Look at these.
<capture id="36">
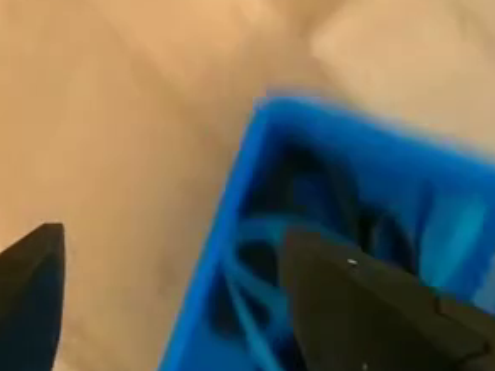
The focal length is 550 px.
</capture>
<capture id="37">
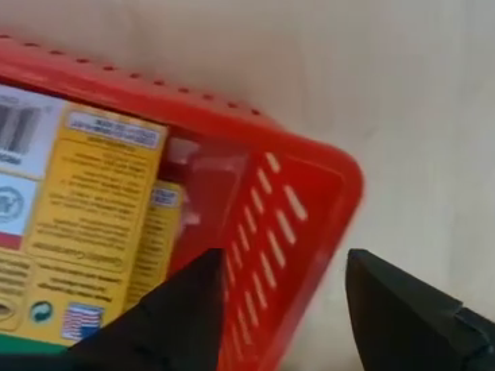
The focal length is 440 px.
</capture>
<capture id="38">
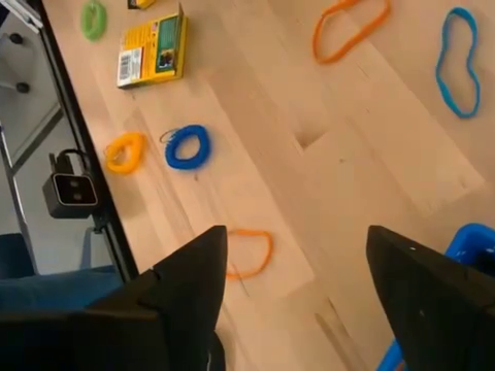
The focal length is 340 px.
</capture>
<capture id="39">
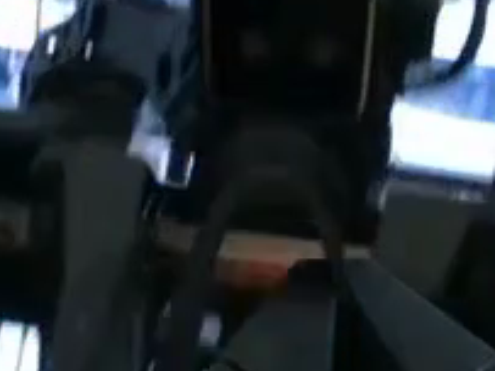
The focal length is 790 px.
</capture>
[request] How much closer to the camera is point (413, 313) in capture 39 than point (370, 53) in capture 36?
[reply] 12.4 centimetres
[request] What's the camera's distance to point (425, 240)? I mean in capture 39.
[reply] About 18.4 centimetres
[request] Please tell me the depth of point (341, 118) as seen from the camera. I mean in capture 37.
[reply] About 13.8 centimetres
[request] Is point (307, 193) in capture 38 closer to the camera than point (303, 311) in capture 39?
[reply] No
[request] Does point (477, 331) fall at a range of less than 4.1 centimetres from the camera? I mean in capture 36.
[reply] No
